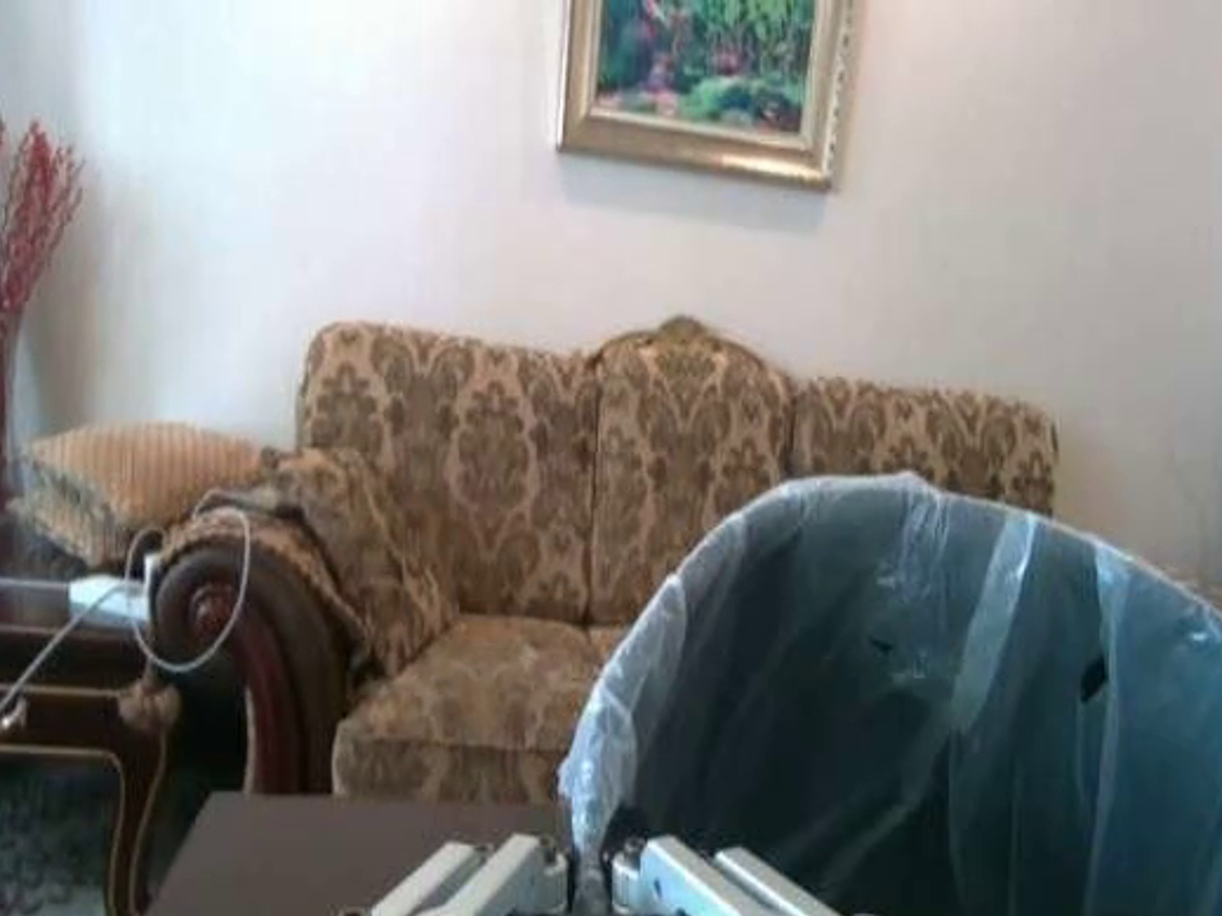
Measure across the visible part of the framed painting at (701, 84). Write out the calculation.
True size: about 80.2 cm
Endpoints: (566, 74), (845, 95)
Apparent size = sqrt((845 - 566)^2 + (95 - 74)^2) = 280 px
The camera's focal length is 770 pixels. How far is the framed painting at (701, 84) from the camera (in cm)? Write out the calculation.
Distance from the camera = focal length * true size / apparent size = 770 * 80.2 / 280 = 220.6 cm
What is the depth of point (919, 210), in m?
2.281
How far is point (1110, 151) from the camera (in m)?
2.309
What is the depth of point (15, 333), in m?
1.951
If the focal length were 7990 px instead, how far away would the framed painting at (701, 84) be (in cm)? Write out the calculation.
Distance from the camera = focal length * true size / apparent size = 7990 * 80.2 / 280 = 2288.6 cm
